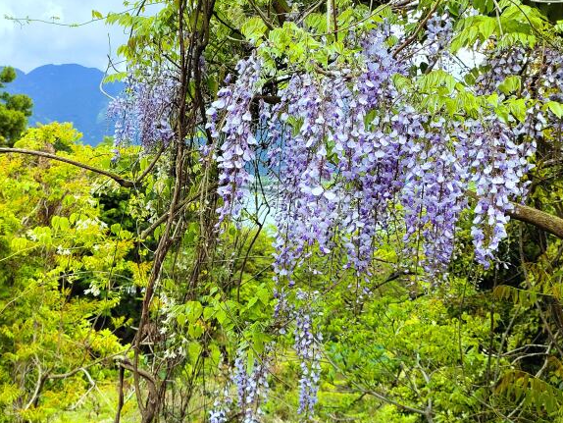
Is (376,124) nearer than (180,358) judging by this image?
Yes

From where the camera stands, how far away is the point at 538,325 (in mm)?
4448

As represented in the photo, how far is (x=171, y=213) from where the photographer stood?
6.55 ft

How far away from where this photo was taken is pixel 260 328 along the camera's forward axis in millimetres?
2142

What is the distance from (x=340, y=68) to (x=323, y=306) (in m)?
2.57

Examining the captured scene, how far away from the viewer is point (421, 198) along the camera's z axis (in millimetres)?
1830

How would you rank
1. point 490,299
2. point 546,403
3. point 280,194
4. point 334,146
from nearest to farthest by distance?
1. point 334,146
2. point 280,194
3. point 546,403
4. point 490,299

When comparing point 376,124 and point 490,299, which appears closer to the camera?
point 376,124

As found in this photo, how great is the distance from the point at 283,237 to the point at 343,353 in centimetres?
318

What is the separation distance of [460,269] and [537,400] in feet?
7.63

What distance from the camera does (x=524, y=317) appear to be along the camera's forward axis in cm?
460

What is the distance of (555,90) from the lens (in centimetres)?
242

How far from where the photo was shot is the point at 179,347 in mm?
2352

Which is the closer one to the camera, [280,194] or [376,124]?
[376,124]

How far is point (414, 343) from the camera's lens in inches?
169

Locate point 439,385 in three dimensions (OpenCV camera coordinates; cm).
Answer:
(140, 153, 465)

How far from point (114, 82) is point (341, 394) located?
3863mm

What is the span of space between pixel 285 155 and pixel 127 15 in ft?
3.75

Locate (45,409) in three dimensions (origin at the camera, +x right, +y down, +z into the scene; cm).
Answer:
(-181, 152, 403)

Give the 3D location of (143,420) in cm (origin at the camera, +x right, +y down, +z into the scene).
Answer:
(-53, 81, 204)

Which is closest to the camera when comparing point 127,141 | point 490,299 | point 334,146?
point 334,146

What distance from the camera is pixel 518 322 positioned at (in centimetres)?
466

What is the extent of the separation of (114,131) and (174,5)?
1365mm
